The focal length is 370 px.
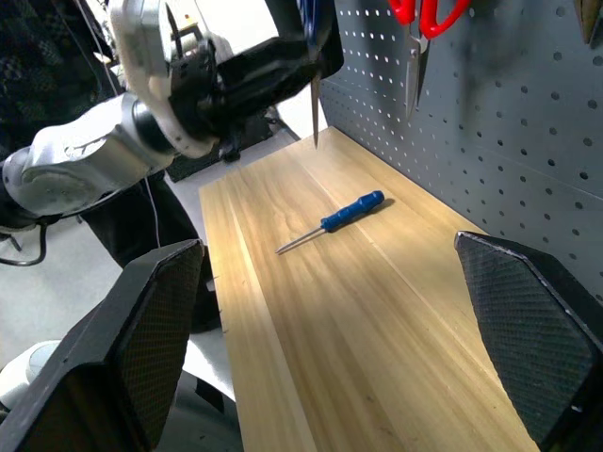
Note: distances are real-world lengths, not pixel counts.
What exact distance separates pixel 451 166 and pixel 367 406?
0.26 meters

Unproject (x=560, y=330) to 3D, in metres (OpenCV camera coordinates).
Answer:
(0.045, 0.018, 0.064)

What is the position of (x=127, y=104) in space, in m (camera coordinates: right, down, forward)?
(-0.122, -0.089, 0.268)

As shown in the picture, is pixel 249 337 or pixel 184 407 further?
pixel 184 407

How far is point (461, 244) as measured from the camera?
0.10 meters

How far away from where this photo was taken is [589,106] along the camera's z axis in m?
0.22

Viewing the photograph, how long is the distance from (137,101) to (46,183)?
97mm

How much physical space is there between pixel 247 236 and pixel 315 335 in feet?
0.70

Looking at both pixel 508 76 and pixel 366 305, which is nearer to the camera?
pixel 508 76

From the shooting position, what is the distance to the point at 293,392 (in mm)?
301

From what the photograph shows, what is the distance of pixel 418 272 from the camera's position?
36.6cm

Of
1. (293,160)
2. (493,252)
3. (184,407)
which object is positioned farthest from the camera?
(293,160)

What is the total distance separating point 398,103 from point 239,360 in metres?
0.34

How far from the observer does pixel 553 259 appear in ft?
0.24

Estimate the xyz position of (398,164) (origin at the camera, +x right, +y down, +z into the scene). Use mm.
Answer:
(145, -89, 530)

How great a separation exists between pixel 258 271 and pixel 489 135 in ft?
0.92

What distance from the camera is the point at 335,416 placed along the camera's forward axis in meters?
0.28

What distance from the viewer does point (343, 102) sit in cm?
64.5

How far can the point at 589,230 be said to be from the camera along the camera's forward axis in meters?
0.26

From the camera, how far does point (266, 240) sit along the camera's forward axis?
49.6 centimetres

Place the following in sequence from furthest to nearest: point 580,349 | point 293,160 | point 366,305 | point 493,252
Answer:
1. point 293,160
2. point 366,305
3. point 493,252
4. point 580,349

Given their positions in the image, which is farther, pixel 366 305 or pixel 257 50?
pixel 366 305

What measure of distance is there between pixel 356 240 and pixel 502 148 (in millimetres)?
185
